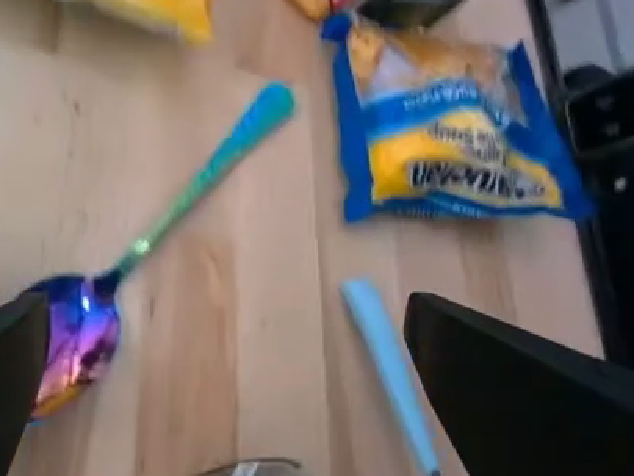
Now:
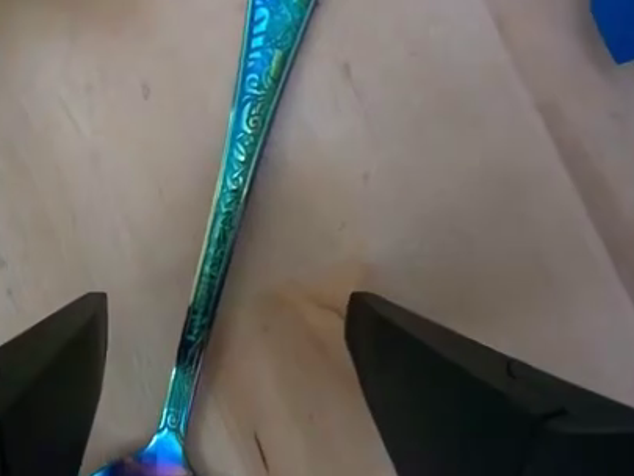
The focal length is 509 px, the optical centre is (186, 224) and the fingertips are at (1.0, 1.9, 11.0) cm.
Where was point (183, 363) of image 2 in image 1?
[144, 239]
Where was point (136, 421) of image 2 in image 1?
[101, 258]
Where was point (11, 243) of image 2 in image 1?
[81, 150]
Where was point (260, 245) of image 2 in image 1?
[200, 215]
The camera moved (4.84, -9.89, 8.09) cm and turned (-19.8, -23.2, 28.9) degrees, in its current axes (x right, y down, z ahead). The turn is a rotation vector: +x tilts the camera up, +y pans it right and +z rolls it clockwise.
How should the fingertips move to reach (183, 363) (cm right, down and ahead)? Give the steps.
Match in image 1: (144, 239)
Lens distortion: small
Without the rotation = (144, 239) rotated by (19.8, 23.2, -28.9) degrees = (318, 24)
Parallax in y = 24 - 363 = -339 px
Pixels from centre = 24 - 224 = -200 px
Depth = (focal length × move down - pixels from centre × move ahead) / parallax = (509 × (-9.89) - (-200) × 8.09) / (-339) = (-5034.01 - (-1618)) / (-339) = -3416.01 / (-339) = 10.1 cm
Right of the camera = (x - centre x) × depth / focal length = (183 - 186) × 10.1 / 509 = -0.1 cm
Down from the camera = (y - centre y) × depth / focal length = (363 - 224) × 10.1 / 509 = 2.8 cm
Offset = (right, down, depth) - fingertips = (-0.1, 2.8, 10.1) - (1.0, 1.9, 11.0) = (-1.1, 0.9, -0.9) cm
Would the fingertips close on that exact spot? yes
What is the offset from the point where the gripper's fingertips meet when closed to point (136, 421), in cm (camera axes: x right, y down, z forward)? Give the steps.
Match in image 1: (101, 258)
Lens distortion: small
Without the rotation = (101, 258) rotated by (19.8, 23.2, -28.9) degrees = (286, 68)
Parallax in y = 68 - 421 = -353 px
Pixels from centre = 68 - 224 = -156 px
Depth = (focal length × move down - pixels from centre × move ahead) / parallax = (509 × (-9.89) - (-156) × 8.09) / (-353) = (-5034.01 - (-1262.04)) / (-353) = -3771.97 / (-353) = 10.7 cm
Right of the camera = (x - centre x) × depth / focal length = (136 - 186) × 10.7 / 509 = -1.1 cm
Down from the camera = (y - centre y) × depth / focal length = (421 - 224) × 10.7 / 509 = 4.1 cm
Offset = (right, down, depth) - fingertips = (-1.1, 4.1, 10.7) - (1.0, 1.9, 11.0) = (-2.1, 2.2, -0.3) cm
Would the fingertips close on that exact spot? no
